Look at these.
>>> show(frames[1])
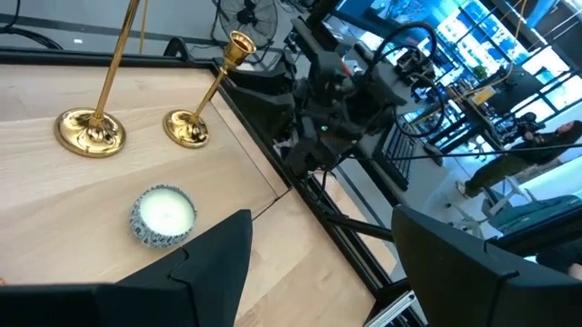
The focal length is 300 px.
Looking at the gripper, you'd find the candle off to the left in this shot.
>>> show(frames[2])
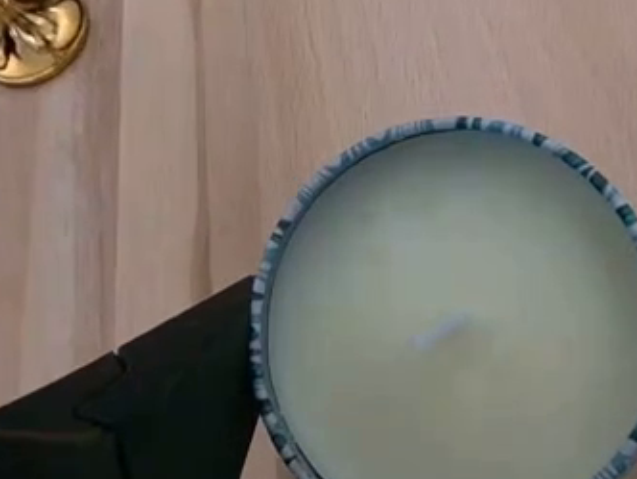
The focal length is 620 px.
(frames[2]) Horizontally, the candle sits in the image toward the right.
